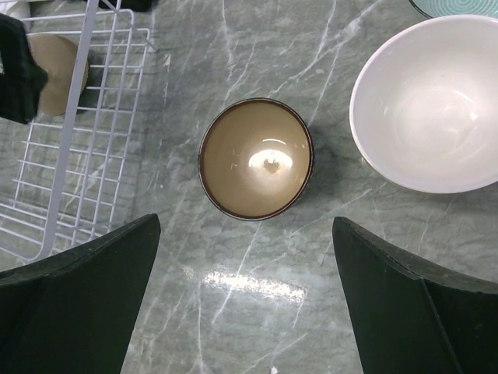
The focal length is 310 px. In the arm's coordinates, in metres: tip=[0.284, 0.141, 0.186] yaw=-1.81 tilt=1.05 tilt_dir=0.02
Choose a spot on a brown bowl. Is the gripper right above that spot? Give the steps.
Brown bowl: pixel (257, 157)
Spot straight below the gripper: (320, 222)
Offset right in the image ≈ -0.067 m
Offset up in the image ≈ 0.070 m
Image right, in the arm's axes = (cos(yaw), sin(yaw)) = (cos(-1.81), sin(-1.81)) = (-0.237, -0.972)
Image up, in the arm's axes = (-sin(yaw), cos(yaw)) = (0.972, -0.237)
Move = offset right × image right + offset up × image up = -0.067 × (-0.237, -0.972) + 0.070 × (0.972, -0.237) = (0.084, 0.049) m
Target = tip + move = (0.284, 0.141) + (0.084, 0.049) = (0.368, 0.190) m
Distance to move = √(0.084² + 0.049²) = 0.097 m
Lined up (within 0.02 m)? 0.097 ≥ 0.02, so no
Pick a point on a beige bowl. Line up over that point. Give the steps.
Beige bowl: pixel (54, 52)
Spot straight below the gripper: (320, 222)
Offset right in the image ≈ -0.319 m
Offset up in the image ≈ 0.215 m
Image right, in the arm's axes = (cos(yaw), sin(yaw)) = (cos(-1.81), sin(-1.81)) = (-0.237, -0.972)
Image up, in the arm's axes = (-sin(yaw), cos(yaw)) = (0.972, -0.237)
Move = offset right × image right + offset up × image up = -0.319 × (-0.237, -0.972) + 0.215 × (0.972, -0.237) = (0.285, 0.259) m
Target = tip + move = (0.284, 0.141) + (0.285, 0.259) = (0.569, 0.400) m
Distance to move = √(0.285² + 0.259²) = 0.385 m
Lined up before the move (within 0.02 m)? 0.385 ≥ 0.02, so no
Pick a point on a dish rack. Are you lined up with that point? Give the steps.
Dish rack: pixel (49, 222)
Spot straight below the gripper: (320, 222)
Offset right in the image ≈ -0.233 m
Offset up in the image ≈ -0.001 m
Image right, in the arm's axes = (cos(yaw), sin(yaw)) = (cos(-1.81), sin(-1.81)) = (-0.237, -0.972)
Image up, in the arm's axes = (-sin(yaw), cos(yaw)) = (0.972, -0.237)
Move = offset right × image right + offset up × image up = -0.233 × (-0.237, -0.972) + (-0.001) × (0.972, -0.237) = (0.054, 0.227) m
Target = tip + move = (0.284, 0.141) + (0.054, 0.227) = (0.338, 0.368) m
Distance to move = √(0.054² + 0.227²) = 0.233 m
Lined up (within 0.02 m)? 0.233 ≥ 0.02, so no
